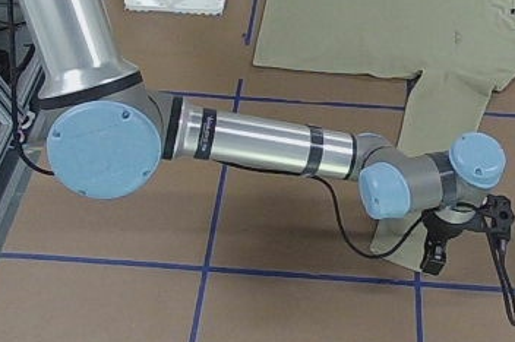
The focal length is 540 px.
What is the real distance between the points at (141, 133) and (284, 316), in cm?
52.8
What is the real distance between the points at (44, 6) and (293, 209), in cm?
64.8
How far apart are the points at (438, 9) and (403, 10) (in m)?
0.092
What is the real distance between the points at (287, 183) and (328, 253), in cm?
17.3
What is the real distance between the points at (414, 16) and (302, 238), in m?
0.666
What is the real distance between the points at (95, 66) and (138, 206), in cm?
56.4
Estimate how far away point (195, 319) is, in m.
0.969
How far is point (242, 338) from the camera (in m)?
0.950
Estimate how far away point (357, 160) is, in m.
0.831
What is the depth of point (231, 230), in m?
1.066
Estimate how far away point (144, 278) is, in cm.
100.7
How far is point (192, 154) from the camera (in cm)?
78.3
